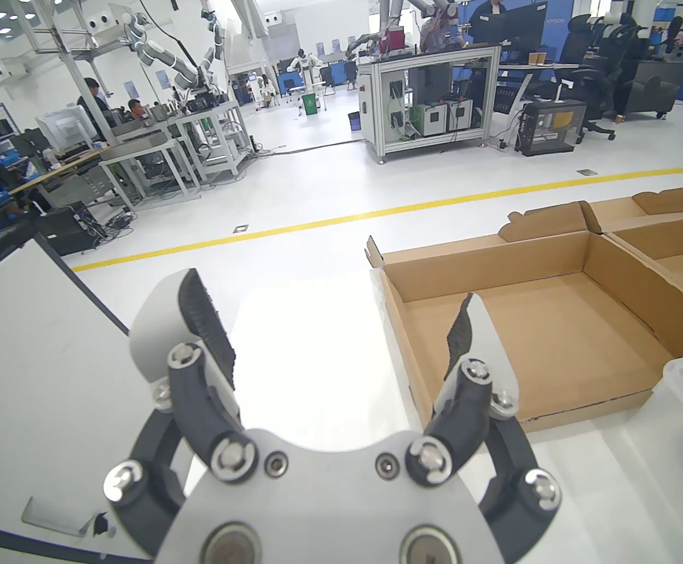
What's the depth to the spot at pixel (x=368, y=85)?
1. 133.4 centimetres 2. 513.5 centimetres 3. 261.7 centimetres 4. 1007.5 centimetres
3

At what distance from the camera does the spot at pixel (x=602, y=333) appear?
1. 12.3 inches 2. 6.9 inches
1

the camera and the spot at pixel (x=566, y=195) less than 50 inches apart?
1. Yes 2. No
2

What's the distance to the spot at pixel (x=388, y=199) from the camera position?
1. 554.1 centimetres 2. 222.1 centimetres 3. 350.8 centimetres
2

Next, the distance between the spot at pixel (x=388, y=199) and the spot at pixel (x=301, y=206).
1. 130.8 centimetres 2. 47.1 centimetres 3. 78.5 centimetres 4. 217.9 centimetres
3

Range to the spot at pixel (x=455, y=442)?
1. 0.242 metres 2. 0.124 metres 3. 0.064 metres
3

